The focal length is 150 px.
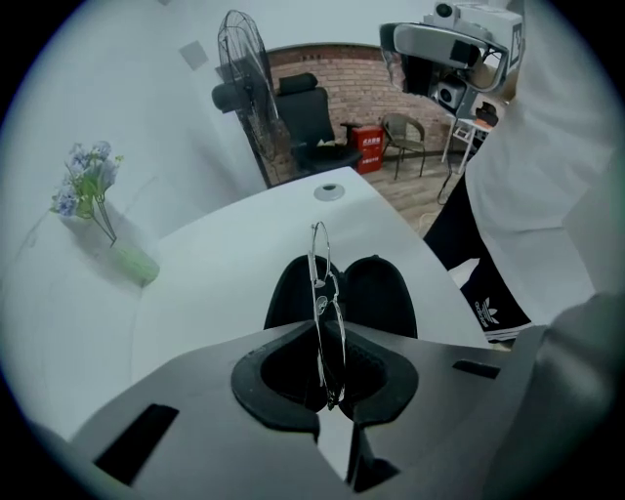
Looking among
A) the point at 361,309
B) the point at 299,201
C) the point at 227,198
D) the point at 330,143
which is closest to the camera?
the point at 361,309

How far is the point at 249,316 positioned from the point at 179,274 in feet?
0.674

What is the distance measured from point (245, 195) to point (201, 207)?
0.752 m

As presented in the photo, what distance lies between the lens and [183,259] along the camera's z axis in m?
0.264

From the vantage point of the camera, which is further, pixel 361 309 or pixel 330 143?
pixel 330 143

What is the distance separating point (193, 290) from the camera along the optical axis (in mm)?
216

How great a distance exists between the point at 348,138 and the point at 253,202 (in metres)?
1.312

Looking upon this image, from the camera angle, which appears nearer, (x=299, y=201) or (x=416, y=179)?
(x=299, y=201)

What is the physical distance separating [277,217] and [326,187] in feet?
0.419

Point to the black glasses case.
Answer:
[377,293]

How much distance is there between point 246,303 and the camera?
193 millimetres

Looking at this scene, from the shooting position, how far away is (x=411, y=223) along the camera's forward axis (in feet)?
3.908

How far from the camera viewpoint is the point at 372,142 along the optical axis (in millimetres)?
1368

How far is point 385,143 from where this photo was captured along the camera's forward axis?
1505 mm

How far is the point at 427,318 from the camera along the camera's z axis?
14.5 cm

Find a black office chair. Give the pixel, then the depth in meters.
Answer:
(311, 118), 1.045 meters

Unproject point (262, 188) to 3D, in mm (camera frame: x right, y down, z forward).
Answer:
(-614, -718, 1611)

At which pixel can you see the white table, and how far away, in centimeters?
[225, 264], 23.8 centimeters

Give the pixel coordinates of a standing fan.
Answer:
(243,87)

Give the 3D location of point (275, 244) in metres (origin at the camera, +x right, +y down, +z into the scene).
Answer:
(-0.065, -0.009, 0.245)

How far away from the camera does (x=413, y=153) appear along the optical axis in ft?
5.770
